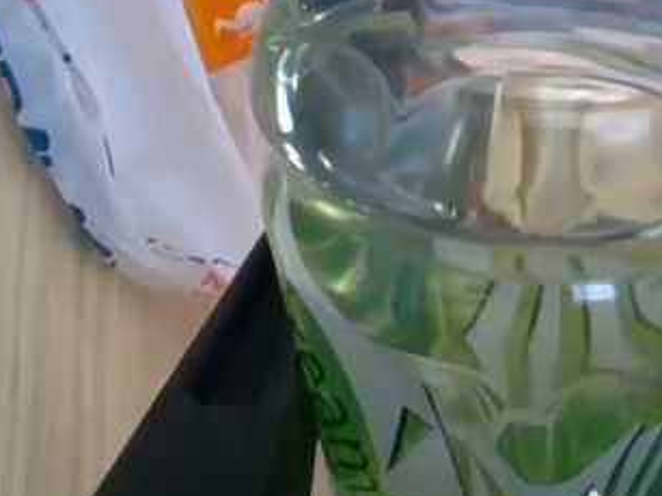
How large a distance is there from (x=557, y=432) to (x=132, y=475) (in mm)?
46

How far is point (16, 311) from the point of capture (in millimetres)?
236

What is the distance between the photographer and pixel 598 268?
0.233ft

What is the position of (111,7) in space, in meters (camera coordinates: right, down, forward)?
(-0.072, -0.081, 0.248)

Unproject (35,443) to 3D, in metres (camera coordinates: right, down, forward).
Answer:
(-0.086, 0.058, 0.231)

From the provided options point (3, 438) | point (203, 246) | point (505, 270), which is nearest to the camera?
point (505, 270)

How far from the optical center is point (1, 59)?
24.2 centimetres

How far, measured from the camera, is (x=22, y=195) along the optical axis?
0.823 feet

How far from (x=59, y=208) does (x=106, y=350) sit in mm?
54

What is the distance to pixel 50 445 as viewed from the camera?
0.236 metres

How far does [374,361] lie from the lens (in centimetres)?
8.1

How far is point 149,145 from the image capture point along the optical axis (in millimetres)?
264

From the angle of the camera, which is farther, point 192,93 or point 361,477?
point 192,93

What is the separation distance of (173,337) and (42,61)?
0.428 feet

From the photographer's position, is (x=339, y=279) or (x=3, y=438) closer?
(x=339, y=279)

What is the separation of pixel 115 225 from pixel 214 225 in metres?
0.034

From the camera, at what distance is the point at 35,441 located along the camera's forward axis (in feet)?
0.758

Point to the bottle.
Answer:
[525, 158]
